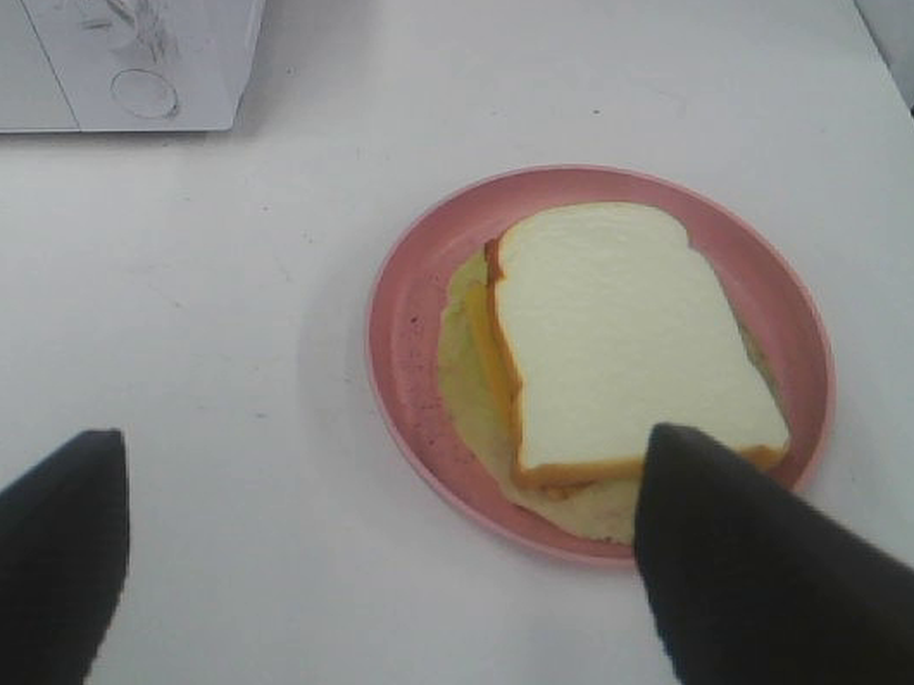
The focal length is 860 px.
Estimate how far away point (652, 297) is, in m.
0.383
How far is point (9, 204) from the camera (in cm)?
50.8
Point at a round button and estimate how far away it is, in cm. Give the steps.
Pixel: (143, 92)
Edge pixels: (112, 94), (175, 94)
Size in pixels = 175 - 112 = 63 px
True size ≈ 3.5 cm
Distance from the camera = focal length · true size / size in pixels = 860 · 3.5 / 63 = 47.8 cm
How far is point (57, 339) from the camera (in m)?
0.448
